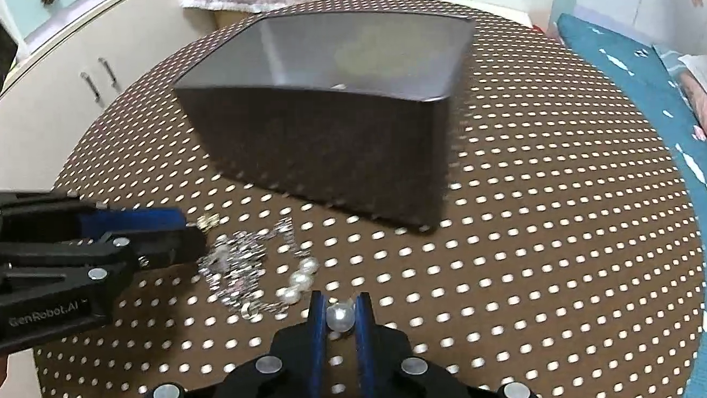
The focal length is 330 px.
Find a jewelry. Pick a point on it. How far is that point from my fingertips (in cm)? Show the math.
Where the fingertips would meet: pixel (340, 311), depth ≈ 12.9 cm
Jewelry: pixel (232, 270), depth ≈ 16.0 cm
Forward = object depth - fingertip depth = 16.0 - 12.9 = 3.1 cm
Right of the fingertips ≈ -5.4 cm
Down from the fingertips ≈ -1.1 cm
Total distance = √(forward² + right² + down²) = √(3.1² + (-5.4)² + (-1.1)²) = 6.3 cm
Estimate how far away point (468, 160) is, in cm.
19.0
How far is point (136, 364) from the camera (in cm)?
13.5
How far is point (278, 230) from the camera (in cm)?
17.5
